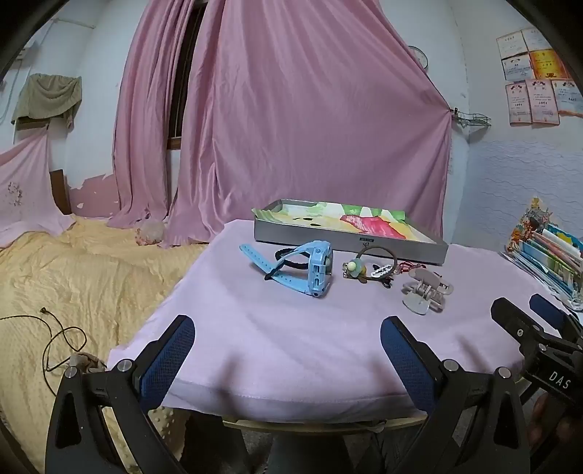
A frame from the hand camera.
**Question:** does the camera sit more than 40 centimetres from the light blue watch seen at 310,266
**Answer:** No

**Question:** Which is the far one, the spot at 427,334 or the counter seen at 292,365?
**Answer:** spot at 427,334

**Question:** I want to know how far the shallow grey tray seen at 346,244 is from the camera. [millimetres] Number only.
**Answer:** 342

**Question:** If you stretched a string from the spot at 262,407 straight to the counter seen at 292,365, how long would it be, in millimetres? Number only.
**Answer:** 39

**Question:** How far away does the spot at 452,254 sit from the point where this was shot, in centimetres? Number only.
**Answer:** 40.3

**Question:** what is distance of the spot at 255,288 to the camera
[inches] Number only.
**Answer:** 9.4

